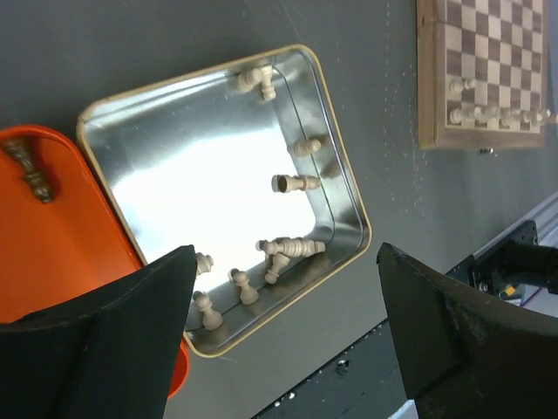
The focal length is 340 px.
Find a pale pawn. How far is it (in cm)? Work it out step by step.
Position in the image: (248, 292)
Opposite edges: (239, 271), (252, 303)
Size in pixels = sqrt((252 - 239)**2 + (303 - 271)**2) = 35 px
Physical size ~ 2.9 cm
Depth = focal length * physical size / size in pixels = 340 * 2.9 / 35 = 28.2 cm
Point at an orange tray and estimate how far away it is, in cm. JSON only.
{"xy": [64, 248], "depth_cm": 23.0}
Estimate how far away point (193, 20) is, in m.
0.270
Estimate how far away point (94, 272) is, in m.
0.240
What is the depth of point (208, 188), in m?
0.281
